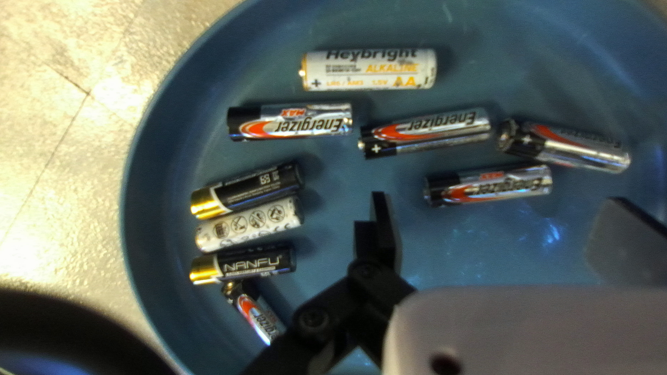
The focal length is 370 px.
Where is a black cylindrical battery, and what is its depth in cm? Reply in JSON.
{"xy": [269, 184], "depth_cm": 15.4}
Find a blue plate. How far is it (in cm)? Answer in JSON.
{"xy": [552, 60], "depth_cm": 14.1}
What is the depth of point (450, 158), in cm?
16.0
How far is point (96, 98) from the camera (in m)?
0.157
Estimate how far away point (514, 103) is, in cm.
14.9
